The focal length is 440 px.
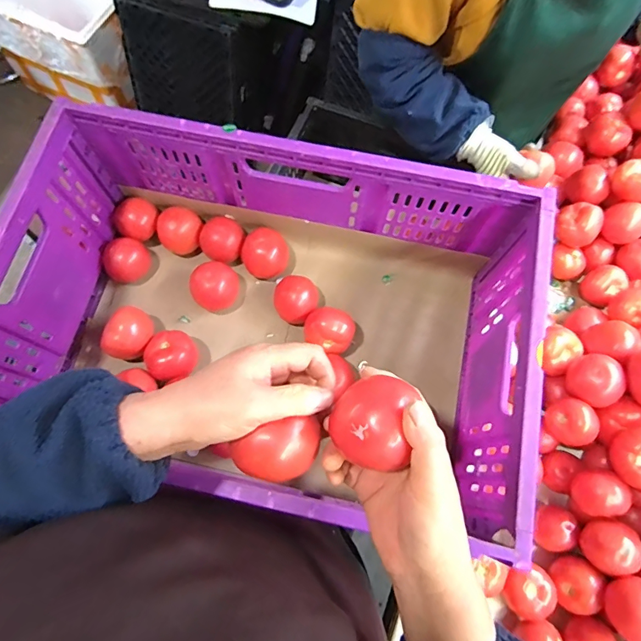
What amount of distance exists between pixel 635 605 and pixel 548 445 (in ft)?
0.679

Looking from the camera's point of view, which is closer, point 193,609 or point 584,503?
point 193,609

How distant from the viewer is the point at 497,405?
0.487m

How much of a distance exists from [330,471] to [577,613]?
500 mm

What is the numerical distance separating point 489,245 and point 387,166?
0.199 metres

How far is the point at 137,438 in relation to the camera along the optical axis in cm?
28.1

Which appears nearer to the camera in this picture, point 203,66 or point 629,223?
point 629,223

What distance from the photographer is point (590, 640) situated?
569 mm

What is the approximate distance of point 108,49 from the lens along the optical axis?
1.522 m

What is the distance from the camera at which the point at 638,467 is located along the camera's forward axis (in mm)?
551

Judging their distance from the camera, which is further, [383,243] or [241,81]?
[241,81]

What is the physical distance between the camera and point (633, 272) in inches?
28.18

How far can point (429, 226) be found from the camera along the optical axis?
588 mm

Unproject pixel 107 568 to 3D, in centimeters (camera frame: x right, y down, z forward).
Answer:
(-11.6, 13.6, 23.2)

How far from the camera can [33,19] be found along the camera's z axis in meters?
1.519

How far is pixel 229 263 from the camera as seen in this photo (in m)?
0.677

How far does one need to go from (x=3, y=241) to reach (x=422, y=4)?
0.589 m

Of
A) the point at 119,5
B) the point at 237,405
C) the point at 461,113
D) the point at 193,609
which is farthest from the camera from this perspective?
the point at 119,5

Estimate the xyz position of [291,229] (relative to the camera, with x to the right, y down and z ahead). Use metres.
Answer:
(-0.045, -0.142, 0.692)

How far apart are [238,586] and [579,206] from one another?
2.377ft

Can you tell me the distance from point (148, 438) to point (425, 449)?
17.9 cm

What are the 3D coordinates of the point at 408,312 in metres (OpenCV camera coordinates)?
(0.135, -0.011, 0.676)

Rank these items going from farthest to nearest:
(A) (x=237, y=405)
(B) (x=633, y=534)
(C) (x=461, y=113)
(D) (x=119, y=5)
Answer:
(D) (x=119, y=5) > (C) (x=461, y=113) > (B) (x=633, y=534) > (A) (x=237, y=405)
